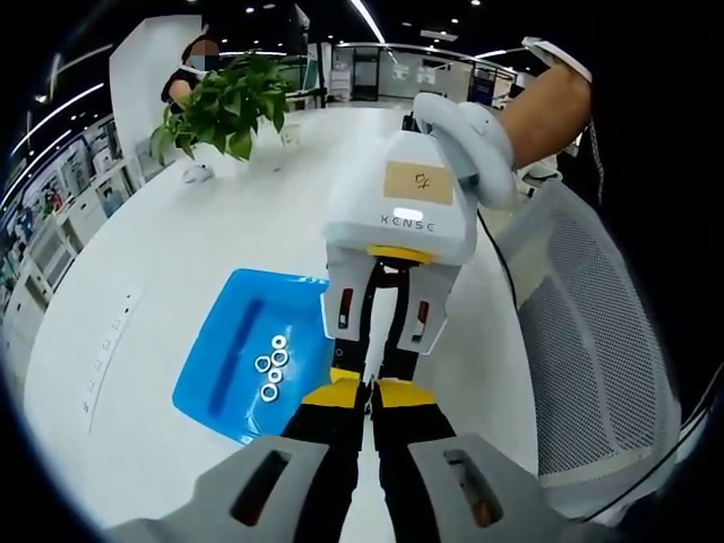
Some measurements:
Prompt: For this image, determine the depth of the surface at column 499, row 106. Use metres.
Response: 3.787

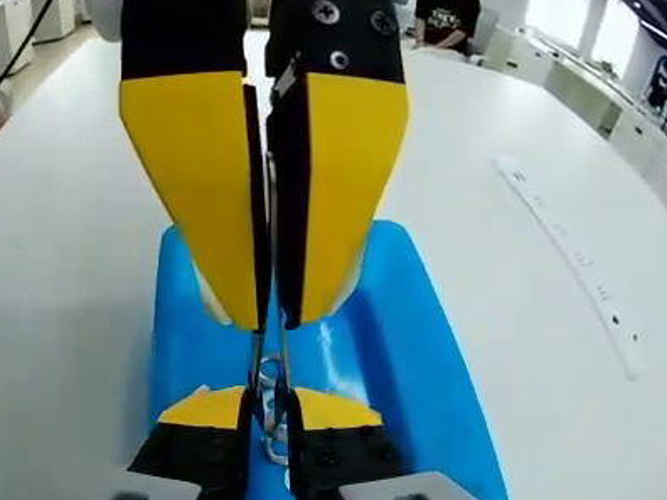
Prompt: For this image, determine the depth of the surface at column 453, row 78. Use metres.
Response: 0.609

